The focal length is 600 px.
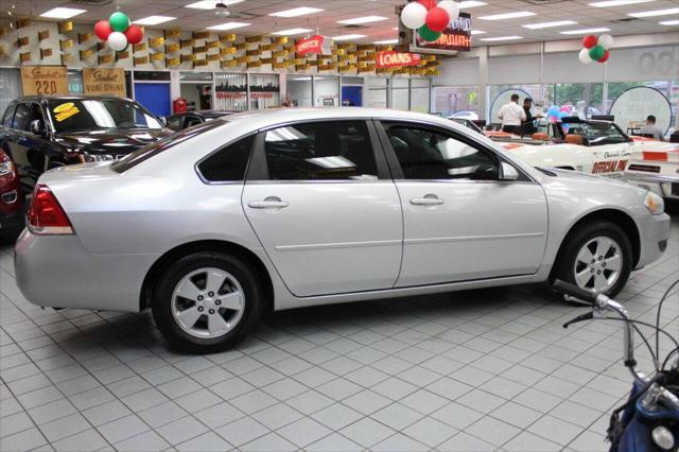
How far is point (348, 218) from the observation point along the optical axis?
3789 millimetres

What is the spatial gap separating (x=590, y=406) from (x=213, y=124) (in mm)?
2782

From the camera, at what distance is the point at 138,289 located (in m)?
3.54

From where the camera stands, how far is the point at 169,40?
16297 millimetres

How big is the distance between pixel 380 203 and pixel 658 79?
57.7 ft

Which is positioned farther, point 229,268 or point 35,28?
point 35,28

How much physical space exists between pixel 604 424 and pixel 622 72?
1852 centimetres

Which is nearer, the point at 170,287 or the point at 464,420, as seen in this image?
the point at 464,420

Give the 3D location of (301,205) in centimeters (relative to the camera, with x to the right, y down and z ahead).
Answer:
(-23, -13, 370)

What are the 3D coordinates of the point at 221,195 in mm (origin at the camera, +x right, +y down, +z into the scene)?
(-703, -180, 3590)

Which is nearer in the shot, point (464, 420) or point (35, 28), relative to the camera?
point (464, 420)

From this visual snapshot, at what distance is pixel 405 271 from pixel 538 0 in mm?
10403

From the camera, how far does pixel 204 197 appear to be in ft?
11.7

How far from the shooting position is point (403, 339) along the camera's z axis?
3980mm

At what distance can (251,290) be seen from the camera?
3.71 m

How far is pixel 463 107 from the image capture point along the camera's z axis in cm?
2364

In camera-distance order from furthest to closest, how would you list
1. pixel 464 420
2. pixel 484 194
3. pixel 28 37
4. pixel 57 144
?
pixel 28 37 > pixel 57 144 > pixel 484 194 > pixel 464 420

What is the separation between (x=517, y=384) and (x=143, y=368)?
2.14 m

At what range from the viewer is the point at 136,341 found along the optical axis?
3971mm

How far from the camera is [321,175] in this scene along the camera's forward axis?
151 inches

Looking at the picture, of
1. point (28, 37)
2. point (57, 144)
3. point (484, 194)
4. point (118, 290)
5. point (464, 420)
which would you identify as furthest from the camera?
point (28, 37)

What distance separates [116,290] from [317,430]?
4.86ft

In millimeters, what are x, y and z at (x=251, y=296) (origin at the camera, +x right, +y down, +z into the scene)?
(-538, 434, 3715)
